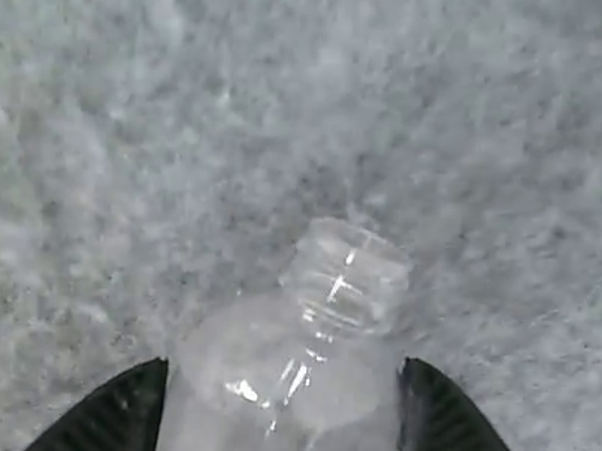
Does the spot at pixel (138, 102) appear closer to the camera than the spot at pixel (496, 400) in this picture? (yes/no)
yes
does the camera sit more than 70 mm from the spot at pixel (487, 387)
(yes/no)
yes
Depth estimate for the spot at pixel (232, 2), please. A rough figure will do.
Approximately 124 mm.
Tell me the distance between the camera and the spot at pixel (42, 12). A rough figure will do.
The camera is 119 mm from the spot at pixel (42, 12).
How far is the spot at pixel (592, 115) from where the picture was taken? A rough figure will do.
141 mm, roughly.
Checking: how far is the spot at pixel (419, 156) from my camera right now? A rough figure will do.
Roughly 138 mm.
